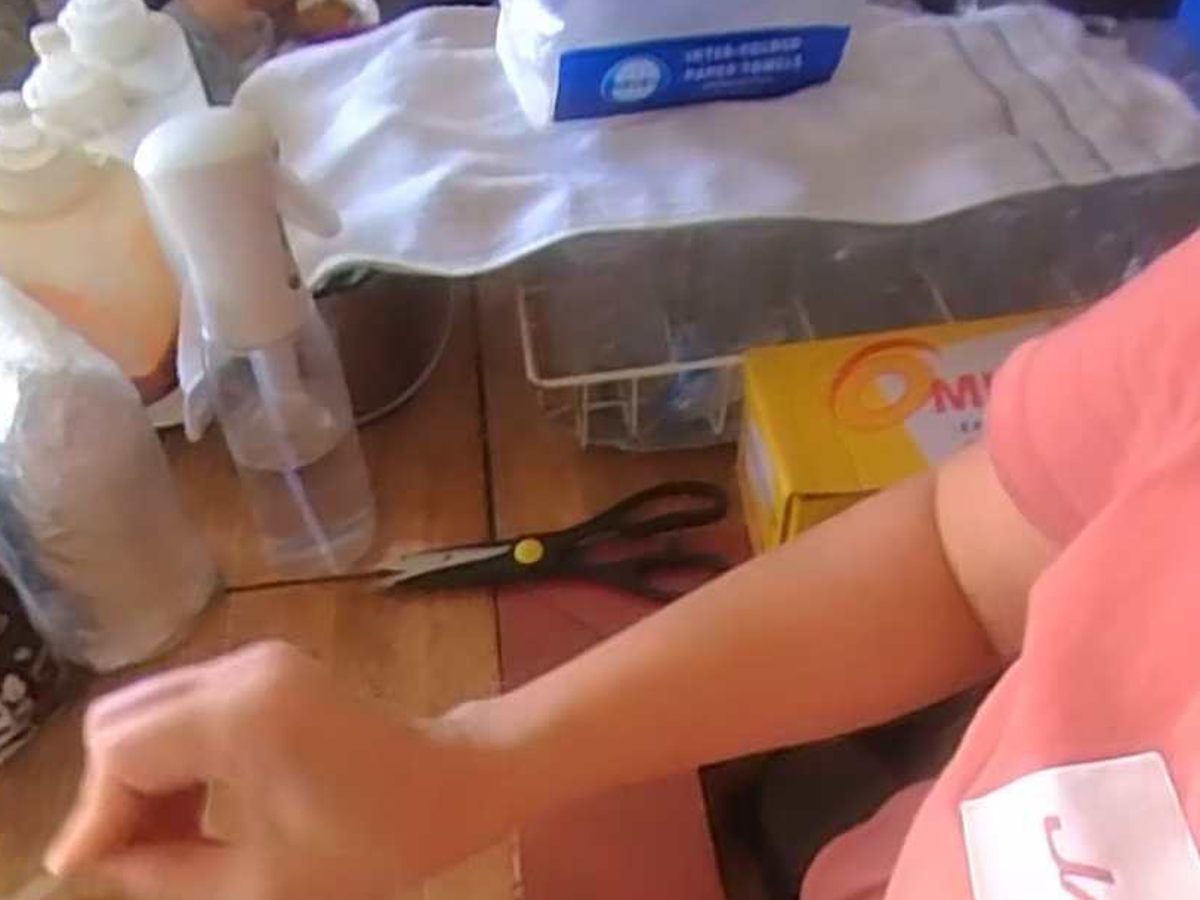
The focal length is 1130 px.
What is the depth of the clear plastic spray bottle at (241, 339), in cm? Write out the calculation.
Endpoints: (220, 107), (310, 574)
Actual size: about 24.6 cm
Size in pixels = sqrt((310 - 220)^2 + (574 - 107)^2) = 476 px
Distance from the camera = focal length * actual size / size in pixels = 1130 * 24.6 / 476 = 58.4 cm
